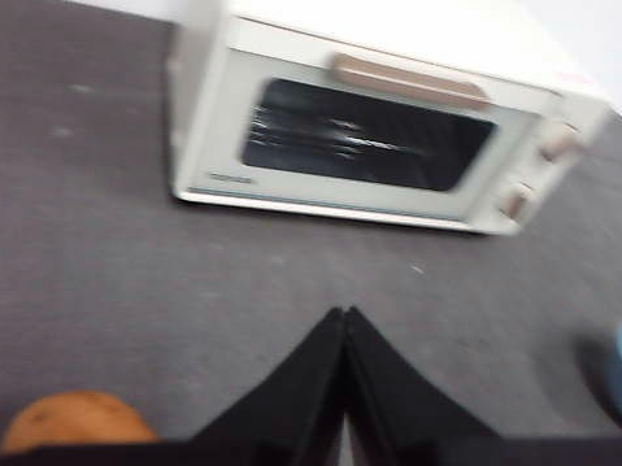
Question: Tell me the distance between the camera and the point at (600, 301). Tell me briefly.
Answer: Maybe 64.2 cm.

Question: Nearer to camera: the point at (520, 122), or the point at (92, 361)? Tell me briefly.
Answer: Looks like the point at (92, 361).

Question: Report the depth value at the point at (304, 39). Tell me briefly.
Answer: It's about 40.9 cm away.

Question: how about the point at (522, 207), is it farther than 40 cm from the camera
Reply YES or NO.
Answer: YES

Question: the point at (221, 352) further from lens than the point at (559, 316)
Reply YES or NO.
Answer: NO

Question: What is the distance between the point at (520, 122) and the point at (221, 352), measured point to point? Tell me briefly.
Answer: Estimated: 31.9 cm.

